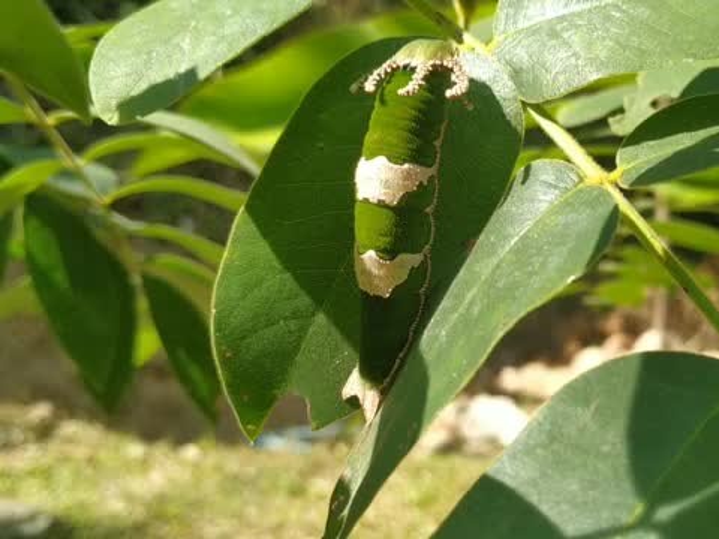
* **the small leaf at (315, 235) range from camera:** 0.20 metres
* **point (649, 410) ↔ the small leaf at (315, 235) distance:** 0.05 metres
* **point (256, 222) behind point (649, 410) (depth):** 0.03 metres
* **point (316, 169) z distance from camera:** 0.20 metres
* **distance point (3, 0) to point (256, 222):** 0.04 metres
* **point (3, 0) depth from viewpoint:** 0.18 metres
